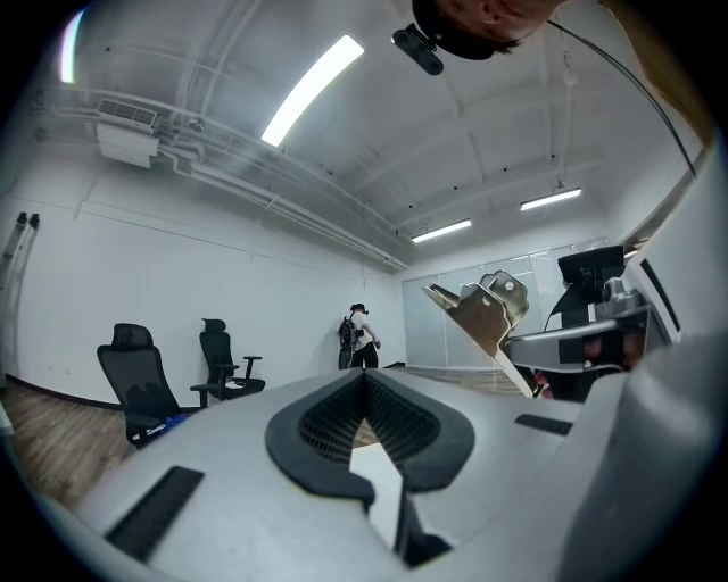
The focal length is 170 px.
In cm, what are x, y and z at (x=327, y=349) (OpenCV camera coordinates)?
(-58.2, 108.2, 282.9)

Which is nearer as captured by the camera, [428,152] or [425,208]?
[428,152]

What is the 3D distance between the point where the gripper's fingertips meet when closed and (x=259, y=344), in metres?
2.475

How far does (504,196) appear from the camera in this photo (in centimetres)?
281.1

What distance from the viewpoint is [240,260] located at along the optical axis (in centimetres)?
201.7

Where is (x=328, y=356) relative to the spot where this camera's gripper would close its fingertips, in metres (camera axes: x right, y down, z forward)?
(-0.571, 1.149, 2.704)

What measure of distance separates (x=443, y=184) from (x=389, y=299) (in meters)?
3.001

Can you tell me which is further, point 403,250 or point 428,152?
point 403,250

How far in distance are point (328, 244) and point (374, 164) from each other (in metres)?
1.704

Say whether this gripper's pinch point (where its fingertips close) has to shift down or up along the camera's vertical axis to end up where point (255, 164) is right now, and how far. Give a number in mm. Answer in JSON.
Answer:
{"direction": "up", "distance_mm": 1654}

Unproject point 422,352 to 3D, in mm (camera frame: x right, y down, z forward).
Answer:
(1561, 1664, 4015)

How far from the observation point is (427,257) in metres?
4.330

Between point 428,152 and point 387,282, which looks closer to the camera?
point 428,152

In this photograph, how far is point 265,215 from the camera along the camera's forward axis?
2369mm

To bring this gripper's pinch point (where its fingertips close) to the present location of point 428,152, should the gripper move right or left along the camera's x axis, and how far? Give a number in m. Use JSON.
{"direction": "right", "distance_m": 1.106}

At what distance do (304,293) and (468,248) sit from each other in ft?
12.304

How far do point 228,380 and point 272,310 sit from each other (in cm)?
107.2

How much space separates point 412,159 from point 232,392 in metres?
4.027

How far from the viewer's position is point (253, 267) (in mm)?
2143

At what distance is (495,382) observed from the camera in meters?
2.289

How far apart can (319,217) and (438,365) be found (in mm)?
4058

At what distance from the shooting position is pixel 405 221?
3742 mm

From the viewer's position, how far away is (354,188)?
2.891m

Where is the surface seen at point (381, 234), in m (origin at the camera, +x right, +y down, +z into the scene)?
(0.555, -1.398, 4.402)

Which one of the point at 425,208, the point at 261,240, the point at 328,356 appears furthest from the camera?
the point at 425,208

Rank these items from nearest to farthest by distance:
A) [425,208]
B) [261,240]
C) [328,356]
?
[261,240] → [328,356] → [425,208]

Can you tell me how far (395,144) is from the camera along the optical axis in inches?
85.14
